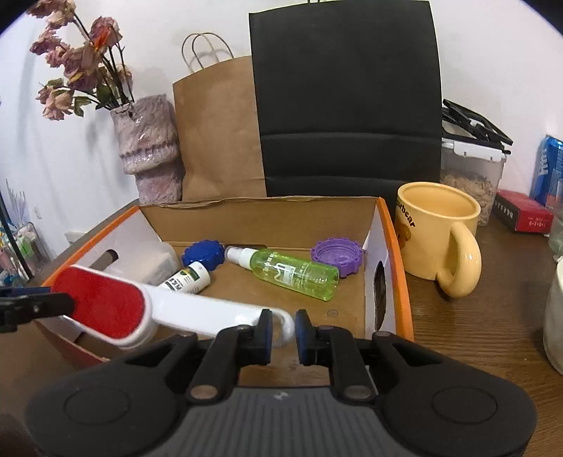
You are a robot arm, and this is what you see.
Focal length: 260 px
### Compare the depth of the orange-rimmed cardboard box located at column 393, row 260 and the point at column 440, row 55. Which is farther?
point at column 440, row 55

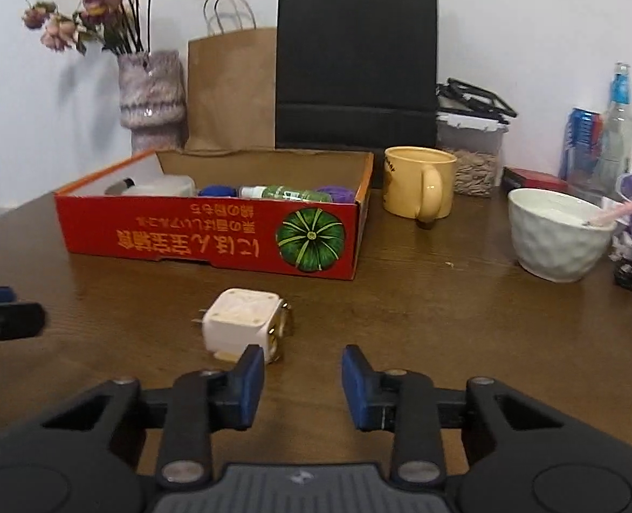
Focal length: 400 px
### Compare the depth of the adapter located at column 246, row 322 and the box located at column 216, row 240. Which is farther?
box

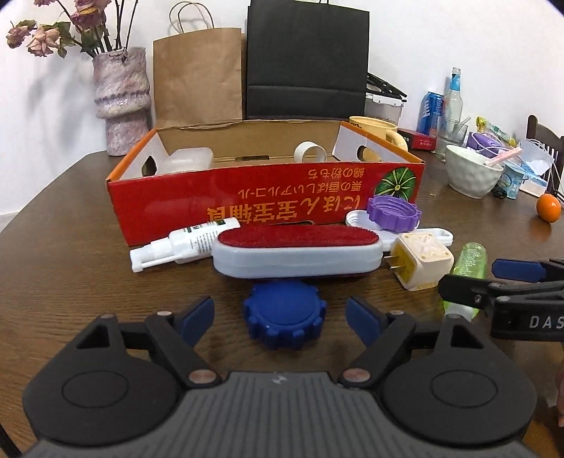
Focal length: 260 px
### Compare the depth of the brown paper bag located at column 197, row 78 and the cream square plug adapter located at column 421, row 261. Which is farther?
brown paper bag

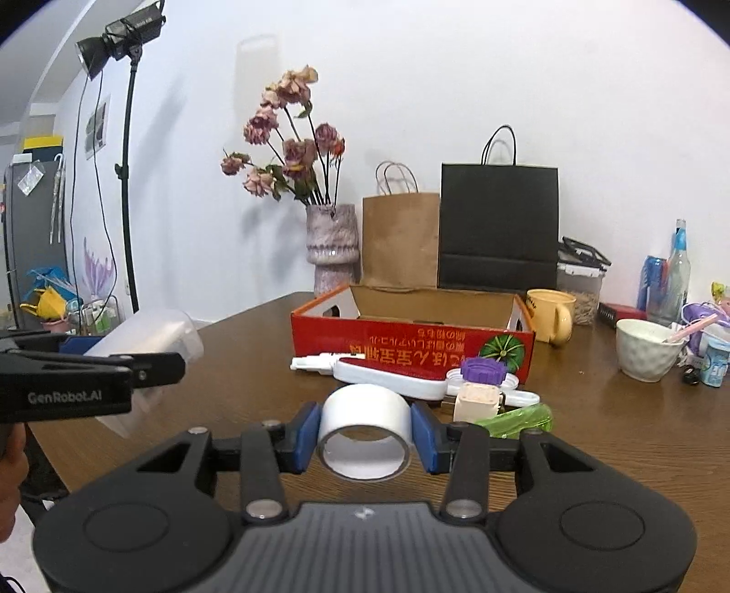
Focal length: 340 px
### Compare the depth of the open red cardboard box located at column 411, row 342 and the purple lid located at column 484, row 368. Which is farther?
open red cardboard box

